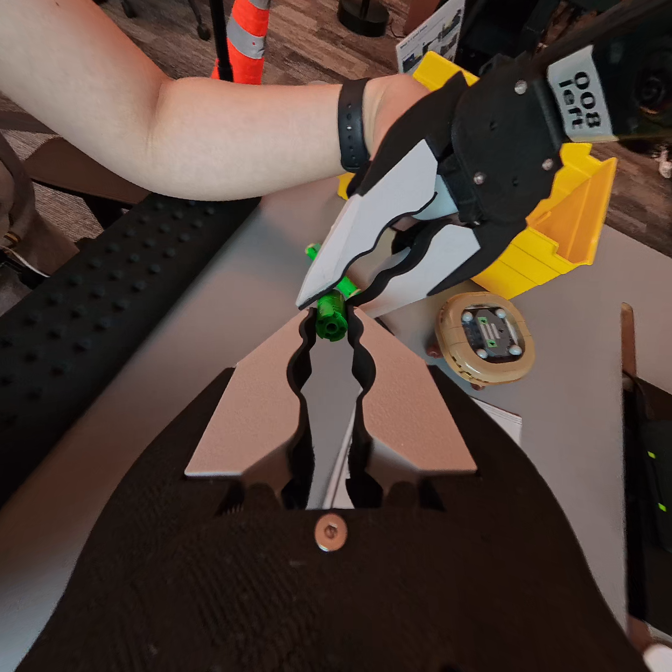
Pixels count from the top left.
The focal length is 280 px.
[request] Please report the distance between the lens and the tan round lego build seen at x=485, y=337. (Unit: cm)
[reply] About 27.2 centimeters from the camera.
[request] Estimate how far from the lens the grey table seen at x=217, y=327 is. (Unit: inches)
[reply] About 11.0 inches.
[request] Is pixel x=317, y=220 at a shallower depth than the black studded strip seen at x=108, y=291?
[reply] no
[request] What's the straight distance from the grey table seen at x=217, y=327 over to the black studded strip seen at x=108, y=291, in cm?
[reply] They're about 9.5 centimeters apart.
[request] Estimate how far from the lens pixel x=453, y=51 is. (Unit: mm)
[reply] 1125 millimeters from the camera.
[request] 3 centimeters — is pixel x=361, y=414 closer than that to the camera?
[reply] no
